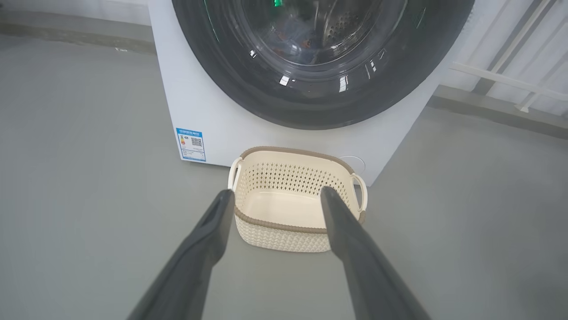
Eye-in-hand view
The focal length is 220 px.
Q: What depth does the camera see pixel (417,216) at, in centimetres?
A: Roughly 62.3 cm.
Q: Q: distance between pixel (206,62) and pixel (85,34), in centimetres?
A: Looks like 116.8 cm.
Q: Depth of pixel (85,34) from the viewer, in centimetres?
A: The depth is 106.5 cm.
Q: How far does pixel (156,262) lie from the point of view of this shot, in centimetres?
A: The camera is 42.7 cm from pixel (156,262).
Q: Let me know the depth of pixel (275,169). [centimetres]
A: About 58.2 cm.
Q: How far does the camera sit from pixel (206,62), in centimetres?
A: I'd estimate 40.4 cm.
Q: Compute the depth of pixel (247,65) in camera coordinates. [centimetres]
A: Roughly 42.3 cm.
Q: I'd like the distance from the camera to pixel (164,216). [centimetres]
A: It's roughly 50.4 cm from the lens.
